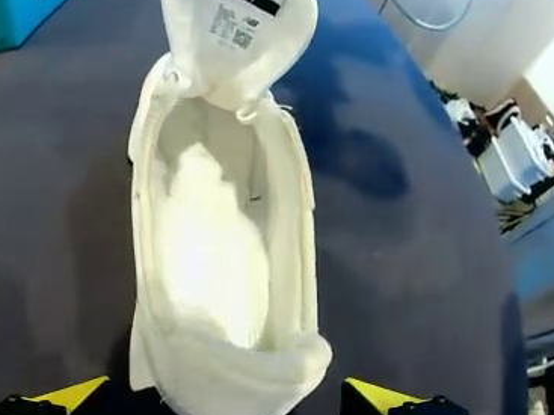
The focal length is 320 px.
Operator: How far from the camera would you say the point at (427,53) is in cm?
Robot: 208.4 centimeters
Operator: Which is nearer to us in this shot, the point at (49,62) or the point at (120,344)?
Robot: the point at (120,344)
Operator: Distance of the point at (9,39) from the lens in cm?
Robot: 26.3 centimeters
